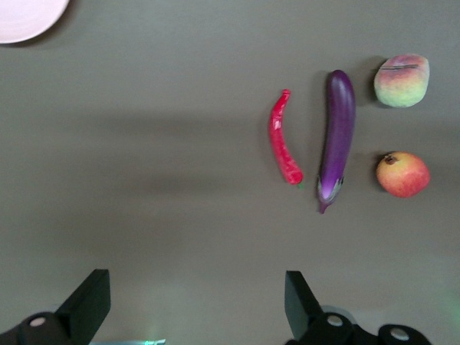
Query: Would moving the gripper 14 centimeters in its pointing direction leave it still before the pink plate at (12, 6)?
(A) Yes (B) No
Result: (A)
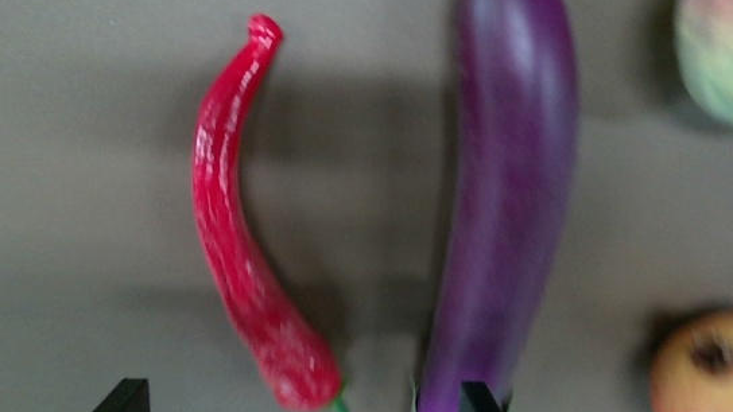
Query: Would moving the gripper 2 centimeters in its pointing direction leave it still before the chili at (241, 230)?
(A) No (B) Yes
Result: (B)
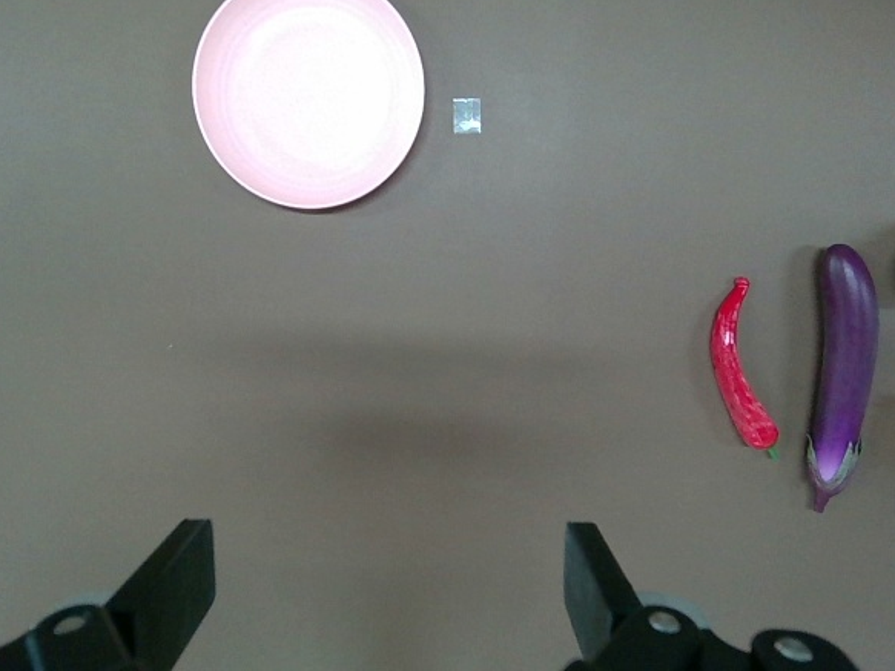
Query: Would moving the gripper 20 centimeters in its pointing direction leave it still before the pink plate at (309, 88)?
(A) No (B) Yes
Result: (B)
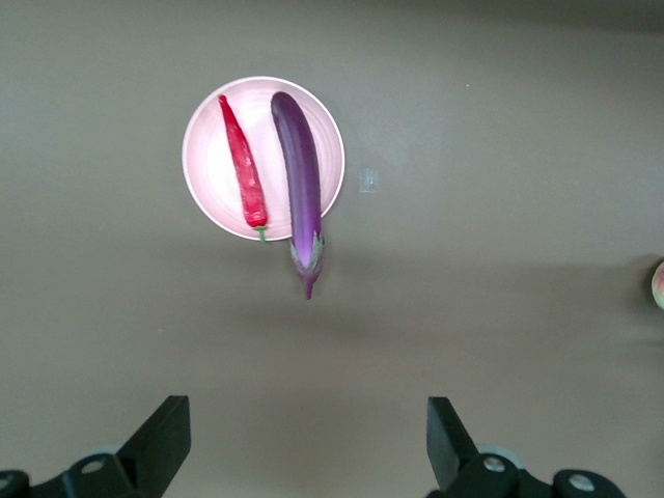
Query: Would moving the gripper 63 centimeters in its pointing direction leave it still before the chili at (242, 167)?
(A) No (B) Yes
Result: (A)
